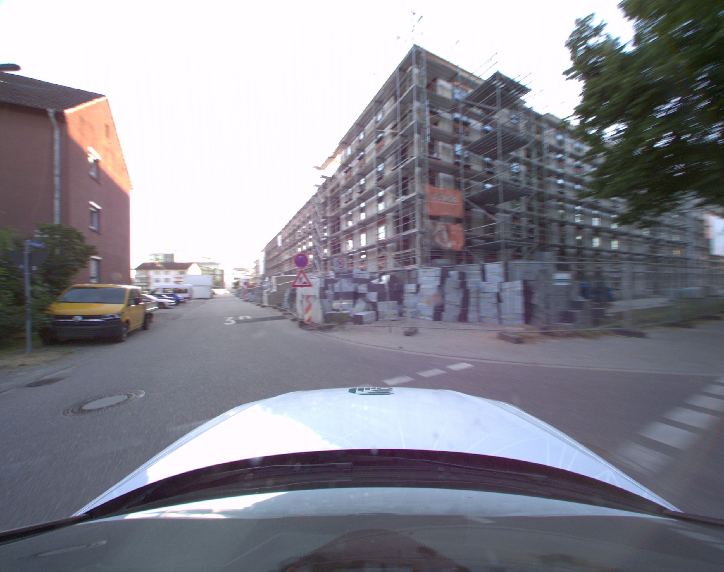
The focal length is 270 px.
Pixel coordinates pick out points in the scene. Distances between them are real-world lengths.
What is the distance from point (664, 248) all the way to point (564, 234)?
23985 millimetres

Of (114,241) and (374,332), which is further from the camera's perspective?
(114,241)

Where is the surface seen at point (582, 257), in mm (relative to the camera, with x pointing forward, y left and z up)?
(25691, -20454, 2552)

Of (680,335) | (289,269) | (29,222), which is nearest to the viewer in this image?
(680,335)

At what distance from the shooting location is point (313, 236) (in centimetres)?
3586

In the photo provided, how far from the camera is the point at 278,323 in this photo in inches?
543

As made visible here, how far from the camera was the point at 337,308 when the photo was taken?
13.1 meters

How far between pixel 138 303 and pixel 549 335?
531 inches

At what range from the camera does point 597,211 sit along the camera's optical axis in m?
26.3

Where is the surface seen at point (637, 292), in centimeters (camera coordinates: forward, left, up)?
(3114, -3105, -87)

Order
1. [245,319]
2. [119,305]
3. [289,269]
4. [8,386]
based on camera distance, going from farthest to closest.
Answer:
[289,269] > [245,319] > [119,305] > [8,386]

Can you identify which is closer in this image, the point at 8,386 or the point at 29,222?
the point at 8,386

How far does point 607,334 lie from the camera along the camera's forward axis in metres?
7.66

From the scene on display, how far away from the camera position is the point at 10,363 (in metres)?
6.70

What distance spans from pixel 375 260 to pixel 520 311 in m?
11.9

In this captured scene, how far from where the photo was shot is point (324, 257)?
32.2 meters

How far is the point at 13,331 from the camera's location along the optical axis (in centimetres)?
749

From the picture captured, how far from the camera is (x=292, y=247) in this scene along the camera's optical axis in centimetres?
4375

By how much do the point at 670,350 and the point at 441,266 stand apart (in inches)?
415

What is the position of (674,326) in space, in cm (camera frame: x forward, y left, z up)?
(887, -1005, -135)

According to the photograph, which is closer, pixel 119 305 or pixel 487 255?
pixel 119 305

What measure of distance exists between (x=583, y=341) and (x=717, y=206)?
7.05m

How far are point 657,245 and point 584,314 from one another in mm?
36111
